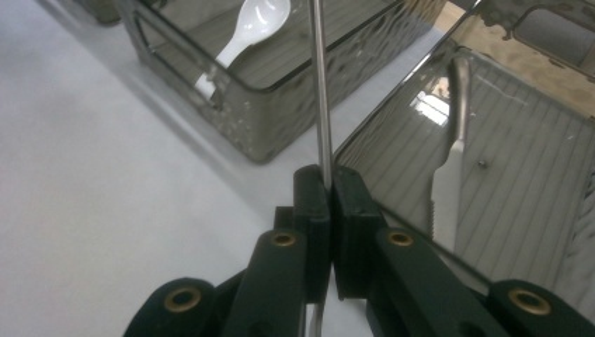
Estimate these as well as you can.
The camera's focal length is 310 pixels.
### how far pixel <54, 42> from the knife at <449, 174>
Reply in plain English.
It's about 33.8 centimetres.

### Please determine whether pixel <466, 58> is closer to the camera than the knife at <449, 174>.
no

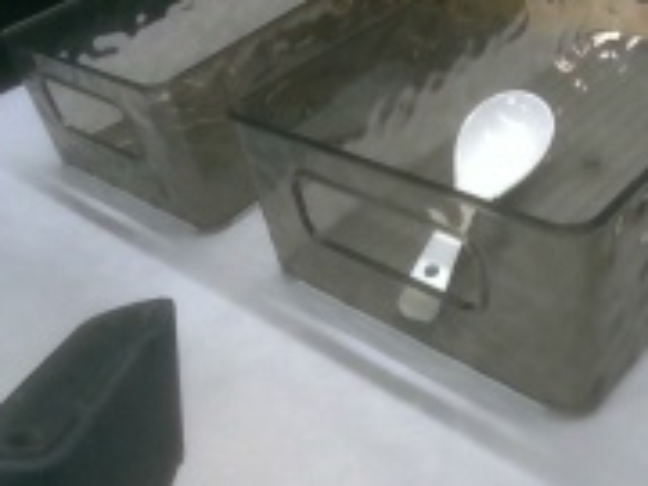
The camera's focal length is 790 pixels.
### how far the spoon at <495, 142> from pixel <225, 394>
Reply in plain English.
It's about 16.2 centimetres.

### Please determine whether the spoon at <495, 142> is closer to the camera than pixel <325, 340>.
no

